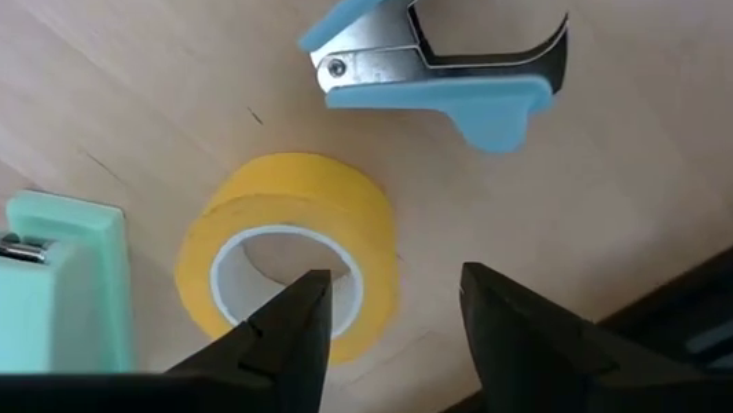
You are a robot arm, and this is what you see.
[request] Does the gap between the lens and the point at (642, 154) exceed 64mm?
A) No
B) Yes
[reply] B
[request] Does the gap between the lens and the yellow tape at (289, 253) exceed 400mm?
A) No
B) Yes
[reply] A
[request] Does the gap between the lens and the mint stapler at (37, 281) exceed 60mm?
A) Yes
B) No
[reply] A
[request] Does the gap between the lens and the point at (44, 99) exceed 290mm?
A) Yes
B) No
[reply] B
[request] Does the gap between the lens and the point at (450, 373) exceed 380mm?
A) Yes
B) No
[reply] B
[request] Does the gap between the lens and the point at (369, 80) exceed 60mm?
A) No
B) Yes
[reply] B
